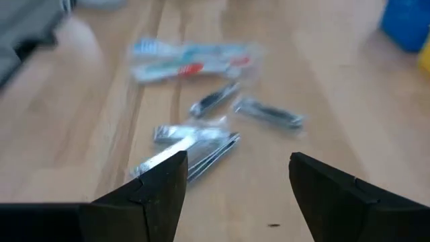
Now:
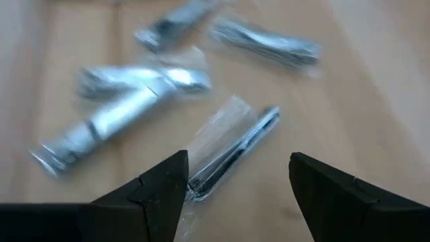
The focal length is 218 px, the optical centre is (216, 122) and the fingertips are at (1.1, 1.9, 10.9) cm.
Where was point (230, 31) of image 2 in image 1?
[246, 106]
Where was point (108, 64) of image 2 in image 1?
[170, 124]
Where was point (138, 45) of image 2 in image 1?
[187, 113]
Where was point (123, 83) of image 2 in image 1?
[178, 135]
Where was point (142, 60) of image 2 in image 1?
[189, 123]
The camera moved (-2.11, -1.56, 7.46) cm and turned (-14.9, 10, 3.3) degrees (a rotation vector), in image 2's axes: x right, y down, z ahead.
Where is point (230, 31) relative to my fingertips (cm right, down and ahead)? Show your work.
In image 1: (246, 106)
Lens distortion: small
With the camera's turn undone = (246, 106) rotated by (14.9, -10, -3.3) degrees = (205, 46)
Disparity in x = 205 - 230 = -25 px
Pixels from centre = 205 - 216 = -11 px
Depth = (focal length * move right - pixels from centre * move ahead) / disparity = (218 * (-2.11) - (-11) * 7.46) / (-25) = (-459.98 - (-82.06)) / (-25) = -377.92 / (-25) = 15.1 cm
Right of the camera = (x - centre x) * depth / focal length = (230 - 216) * 15.1 / 218 = 1.0 cm
Down from the camera = (y - centre y) * depth / focal length = (31 - 122) * 15.1 / 218 = -6.3 cm
From the fingertips = (right, down, depth) - fingertips = (1.0, -6.3, 15.1) - (1.1, 1.9, 10.9) = (-0.1, -8.2, 4.2) cm
Between the fingers? no
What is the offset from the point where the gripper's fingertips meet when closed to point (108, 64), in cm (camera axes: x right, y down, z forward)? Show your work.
In image 1: (170, 124)
Lens distortion: small, but the parallax is too slight for a reliable depth
Depth: about 12.7 cm
Right of the camera = (x - centre x) * depth / focal length = (108 - 216) * 12.7 / 218 = -6.3 cm
Down from the camera = (y - centre y) * depth / focal length = (64 - 122) * 12.7 / 218 = -3.4 cm
From the fingertips = (right, down, depth) - fingertips = (-6.3, -3.4, 12.7) - (1.1, 1.9, 10.9) = (-7.4, -5.3, 1.8) cm
Between the fingers? no
